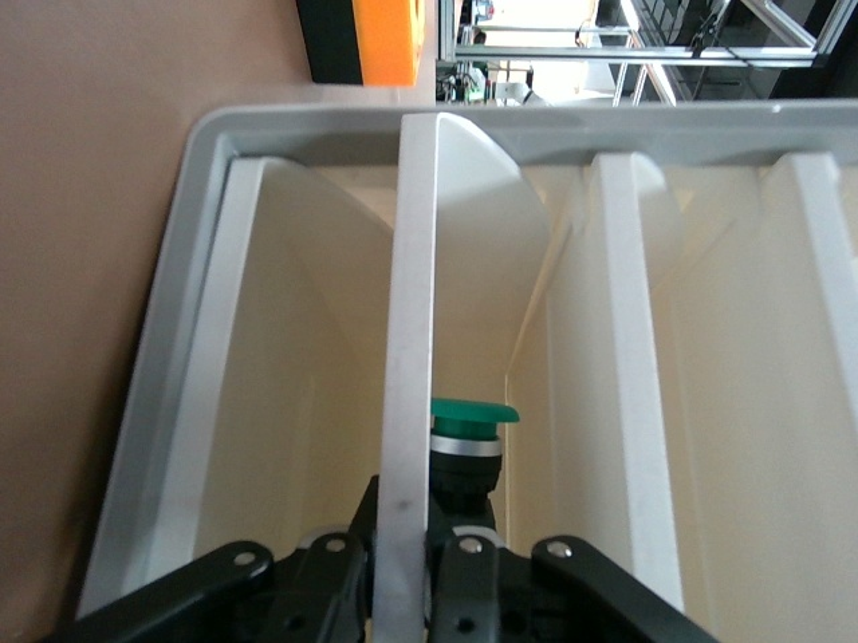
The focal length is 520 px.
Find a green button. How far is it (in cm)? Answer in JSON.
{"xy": [468, 434], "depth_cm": 19.8}
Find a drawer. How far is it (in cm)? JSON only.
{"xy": [409, 335], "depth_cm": 14.4}
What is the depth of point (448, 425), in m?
0.198
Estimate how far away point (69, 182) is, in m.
0.133
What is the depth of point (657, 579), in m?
0.134
